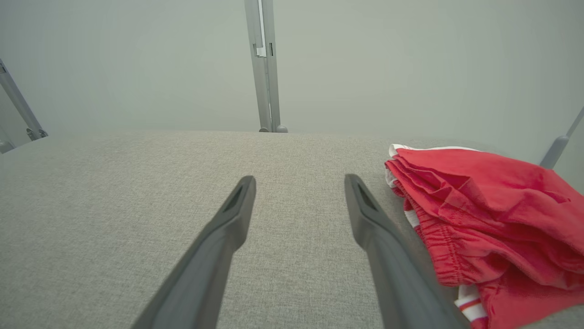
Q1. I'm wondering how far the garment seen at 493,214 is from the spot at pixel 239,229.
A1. Roughly 18.1 centimeters.

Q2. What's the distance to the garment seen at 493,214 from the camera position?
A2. Roughly 15.9 centimeters.

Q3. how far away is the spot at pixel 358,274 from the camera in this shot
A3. It's about 19.8 centimeters away.

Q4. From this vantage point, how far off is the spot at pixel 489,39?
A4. Its depth is about 59.6 centimeters.

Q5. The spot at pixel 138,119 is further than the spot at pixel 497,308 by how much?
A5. by 68.5 centimeters

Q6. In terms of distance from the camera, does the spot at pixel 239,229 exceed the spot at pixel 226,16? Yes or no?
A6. no

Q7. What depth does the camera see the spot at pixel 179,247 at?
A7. It's roughly 22.3 centimeters from the lens.

